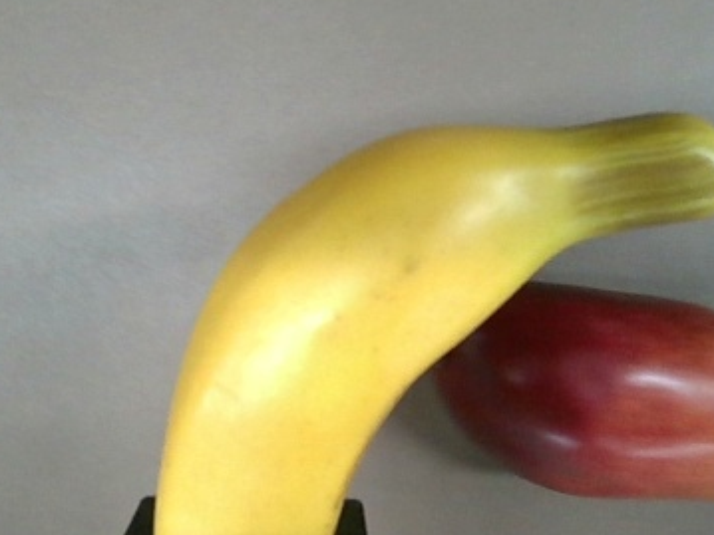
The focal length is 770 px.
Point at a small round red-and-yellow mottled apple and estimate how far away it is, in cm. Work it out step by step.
Pixel: (597, 392)
Edge pixels: (616, 495), (643, 296)
Span in pixels = √((643 - 616)² + (495 - 296)²) = 201 px
Actual span ≈ 6.1 cm
Depth = focal length × actual span / span in pixels = 770 × 6.1 / 201 = 23.4 cm
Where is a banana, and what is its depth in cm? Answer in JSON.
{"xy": [394, 253], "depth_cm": 11.3}
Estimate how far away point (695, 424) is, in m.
0.220
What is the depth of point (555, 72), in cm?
26.4
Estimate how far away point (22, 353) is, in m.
0.284
